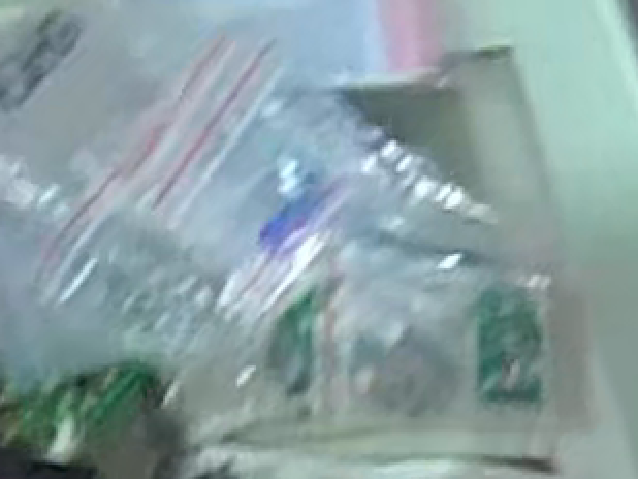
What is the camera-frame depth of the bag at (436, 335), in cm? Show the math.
Edges: (322, 353), (550, 347)
Physical size across the line of sight ≈ 7.2 cm
Size in pixels = sqrt((550 - 322)^2 + (353 - 347)^2) = 228 px
Focal length ≈ 1470 px
Depth = focal length * physical size / size in pixels = 1470 * 7.2 / 228 = 46.4 cm
